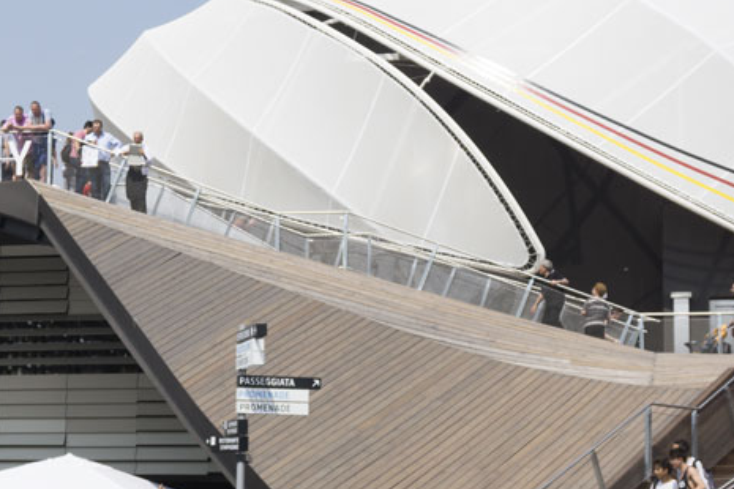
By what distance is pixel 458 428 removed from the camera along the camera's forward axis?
73.9ft

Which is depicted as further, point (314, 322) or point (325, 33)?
point (325, 33)

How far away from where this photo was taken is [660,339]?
2989cm

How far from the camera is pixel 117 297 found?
2508 cm

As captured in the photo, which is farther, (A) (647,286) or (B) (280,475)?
(A) (647,286)

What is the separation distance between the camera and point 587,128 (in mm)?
34536

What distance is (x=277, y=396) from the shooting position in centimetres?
1745

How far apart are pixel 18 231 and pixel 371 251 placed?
5620 mm

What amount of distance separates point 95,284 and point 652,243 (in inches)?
654

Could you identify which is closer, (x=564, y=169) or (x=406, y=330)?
(x=406, y=330)

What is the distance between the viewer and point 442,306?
26.8 meters

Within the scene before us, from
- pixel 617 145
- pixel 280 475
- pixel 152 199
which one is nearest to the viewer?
pixel 280 475

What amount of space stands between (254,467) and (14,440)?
1035 cm

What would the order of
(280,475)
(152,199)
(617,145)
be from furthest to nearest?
(617,145)
(152,199)
(280,475)

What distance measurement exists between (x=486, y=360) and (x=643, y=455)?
3.81m

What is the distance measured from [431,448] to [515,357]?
2.30 m

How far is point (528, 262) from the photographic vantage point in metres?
33.9

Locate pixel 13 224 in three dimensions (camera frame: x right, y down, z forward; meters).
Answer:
(-5.61, -0.31, 28.14)

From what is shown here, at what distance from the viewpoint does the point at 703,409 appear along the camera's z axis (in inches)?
800

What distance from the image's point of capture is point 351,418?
2286cm

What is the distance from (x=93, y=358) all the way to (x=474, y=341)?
30.4ft

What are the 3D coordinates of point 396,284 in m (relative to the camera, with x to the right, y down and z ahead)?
(0.47, 0.63, 27.58)

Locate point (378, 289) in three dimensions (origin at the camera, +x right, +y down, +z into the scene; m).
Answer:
(0.17, 0.68, 26.86)
